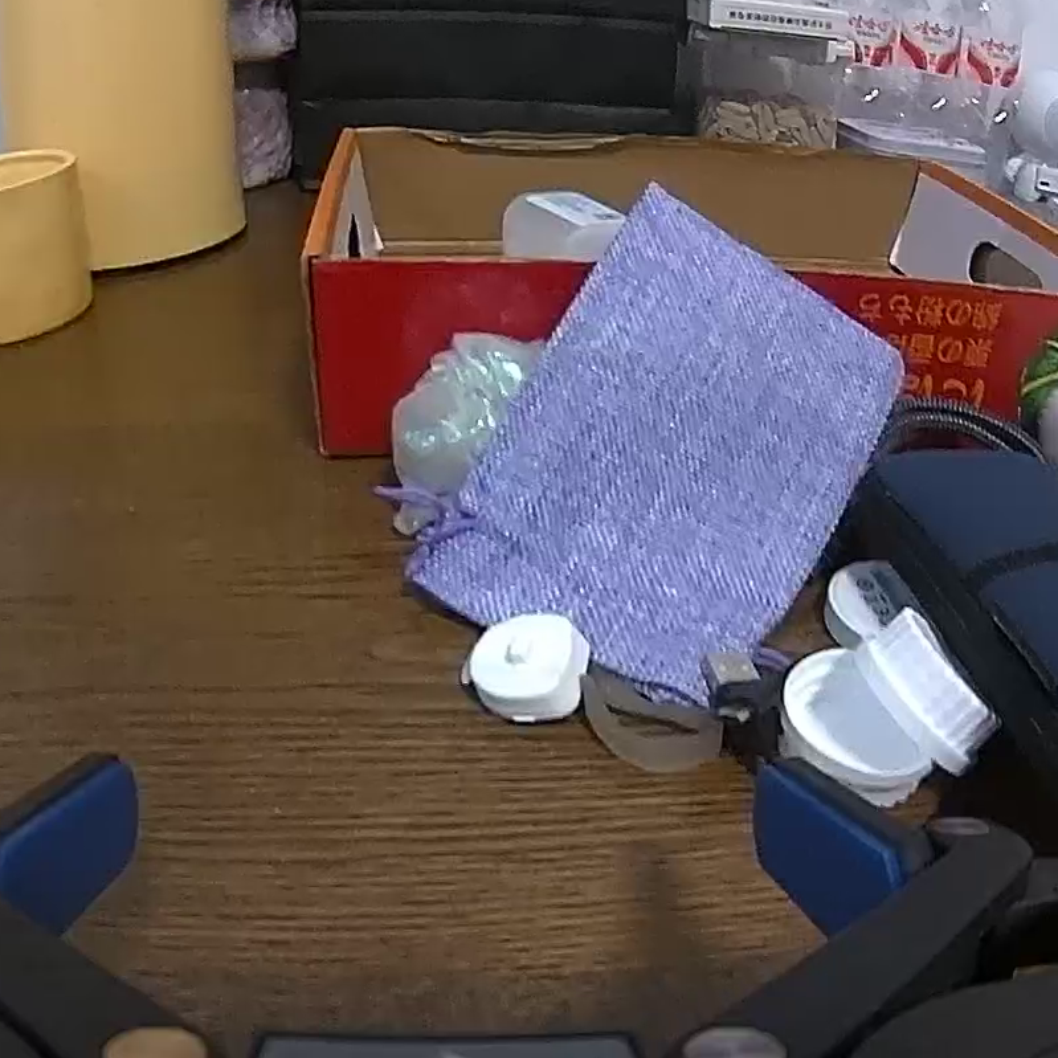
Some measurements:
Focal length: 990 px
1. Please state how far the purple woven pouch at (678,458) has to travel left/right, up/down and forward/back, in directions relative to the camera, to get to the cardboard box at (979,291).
12.1 cm to the right, 6.3 cm up and 3.4 cm forward
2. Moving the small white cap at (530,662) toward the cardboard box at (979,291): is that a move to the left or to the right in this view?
right
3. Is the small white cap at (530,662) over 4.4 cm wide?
no
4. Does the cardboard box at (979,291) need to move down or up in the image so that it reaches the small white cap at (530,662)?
down
